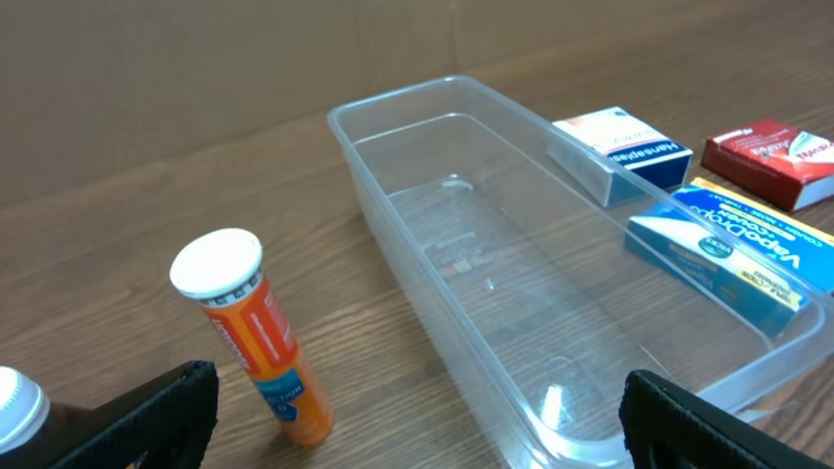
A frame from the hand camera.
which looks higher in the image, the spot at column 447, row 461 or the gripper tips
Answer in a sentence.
In the image, the gripper tips appear higher than the spot at column 447, row 461.

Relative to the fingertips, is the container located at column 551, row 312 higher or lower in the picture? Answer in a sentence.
In the picture, the container located at column 551, row 312 appears higher than the fingertips.

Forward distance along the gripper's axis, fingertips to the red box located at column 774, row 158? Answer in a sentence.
Along the tool axis, the red box sits beyond the tool tip by 270 mm.

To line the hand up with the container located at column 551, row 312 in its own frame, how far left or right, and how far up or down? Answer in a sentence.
The alignment correction needed for the container located at column 551, row 312 in the gripper's own frame is 91 mm right and 102 mm down.

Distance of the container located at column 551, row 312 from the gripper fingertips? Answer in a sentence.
The separation between the fingertips and the container located at column 551, row 312 measures 215 mm.

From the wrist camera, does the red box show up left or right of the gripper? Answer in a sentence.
For alignment with the red box, the direction of travel is right.

